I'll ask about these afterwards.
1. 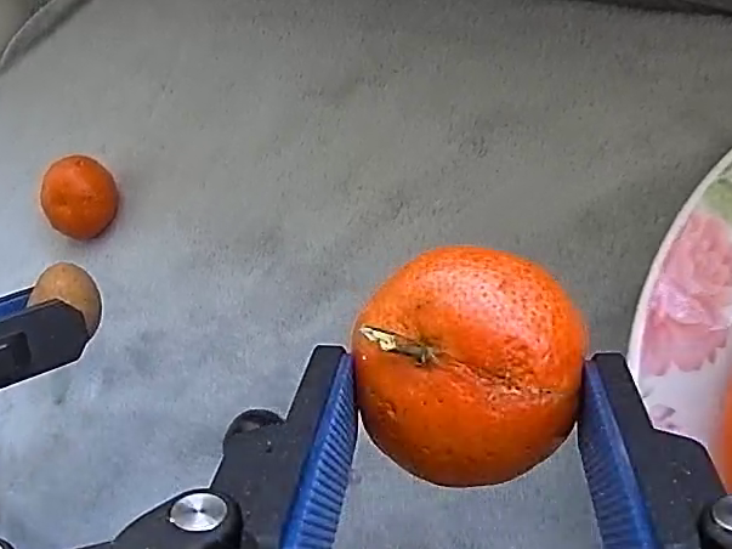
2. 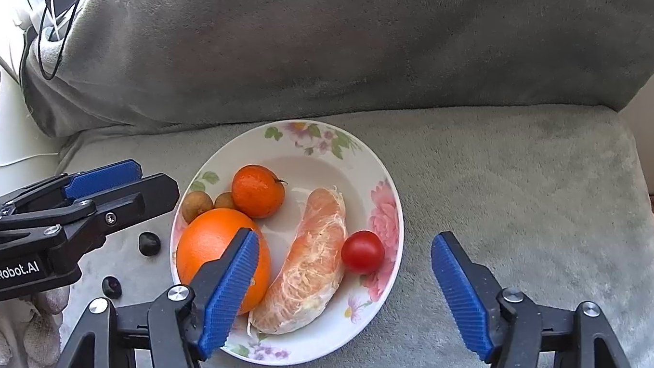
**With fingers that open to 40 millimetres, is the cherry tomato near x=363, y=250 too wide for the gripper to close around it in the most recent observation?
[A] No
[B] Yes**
[A]

